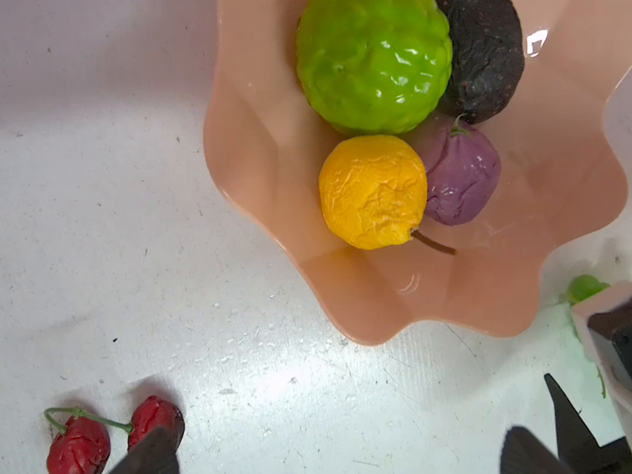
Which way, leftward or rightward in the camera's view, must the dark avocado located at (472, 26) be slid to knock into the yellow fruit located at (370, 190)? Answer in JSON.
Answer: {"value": "leftward"}
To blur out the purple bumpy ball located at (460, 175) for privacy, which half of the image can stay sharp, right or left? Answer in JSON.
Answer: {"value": "left"}
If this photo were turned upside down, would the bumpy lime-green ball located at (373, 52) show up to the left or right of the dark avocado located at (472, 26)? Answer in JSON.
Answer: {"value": "right"}
